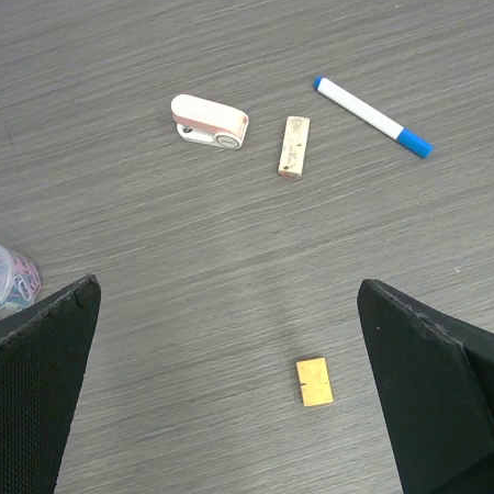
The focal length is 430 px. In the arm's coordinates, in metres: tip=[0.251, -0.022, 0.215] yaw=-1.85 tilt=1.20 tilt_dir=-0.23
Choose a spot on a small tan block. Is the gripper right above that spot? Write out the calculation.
Small tan block: pixel (315, 389)
Where the gripper would land: (268, 335)
Error right in the image ≈ 0.034 m
Error up in the image ≈ -0.040 m
Image right, in the arm's axes = (cos(yaw), sin(yaw)) = (cos(-1.85), sin(-1.85)) = (-0.276, -0.961)
Image up, in the arm's axes = (-sin(yaw), cos(yaw)) = (0.961, -0.276)
Move = error right * image right + error up * image up = 0.034 * (-0.276, -0.961) + (-0.040) * (0.961, -0.276) = (-0.048, -0.022) m
Target = tip + move = (0.251, -0.022) + (-0.048, -0.022) = (0.203, -0.044) m
Distance to move = sqrt((-0.048)^2 + (-0.022)^2) = 0.053 m
Lined up (within 0.02 m)? 0.053 >= 0.02, so no
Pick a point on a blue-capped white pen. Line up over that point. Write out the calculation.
Blue-capped white pen: pixel (325, 87)
Where the gripper would land: (268, 335)
Error right in the image ≈ 0.058 m
Error up in the image ≈ 0.218 m
Image right, in the arm's axes = (cos(yaw), sin(yaw)) = (cos(-1.85), sin(-1.85)) = (-0.276, -0.961)
Image up, in the arm's axes = (-sin(yaw), cos(yaw)) = (0.961, -0.276)
Move = error right * image right + error up * image up = 0.058 * (-0.276, -0.961) + 0.218 * (0.961, -0.276) = (0.193, -0.116) m
Target = tip + move = (0.251, -0.022) + (0.193, -0.116) = (0.444, -0.138) m
Distance to move = sqrt(0.193^2 + (-0.116)^2) = 0.225 m
Lined up before moving (within 0.02 m)? 0.225 >= 0.02, so no
